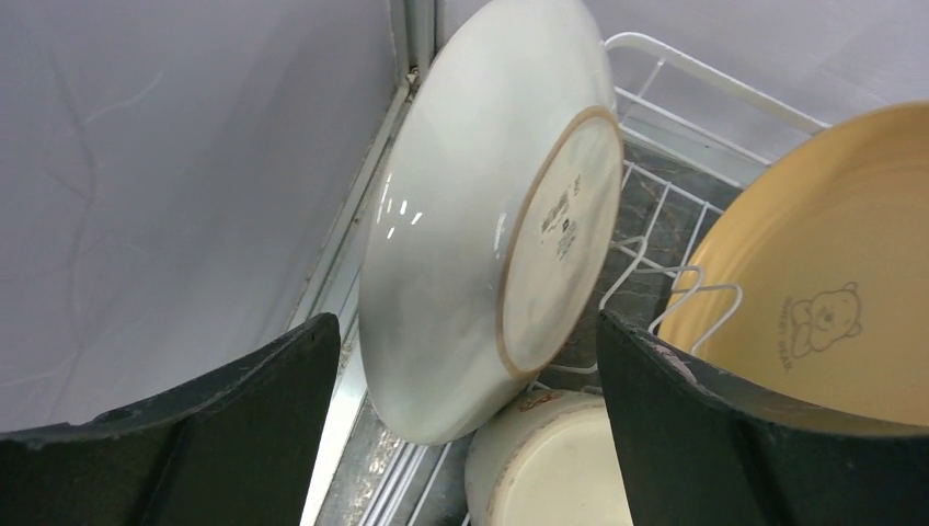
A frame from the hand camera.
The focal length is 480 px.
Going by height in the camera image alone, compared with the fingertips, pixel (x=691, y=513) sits lower.
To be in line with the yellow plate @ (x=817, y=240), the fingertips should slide 18.3 centimeters to the right.
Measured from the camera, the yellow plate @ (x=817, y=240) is 24.5 centimeters away.
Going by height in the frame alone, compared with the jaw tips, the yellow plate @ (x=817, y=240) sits higher.
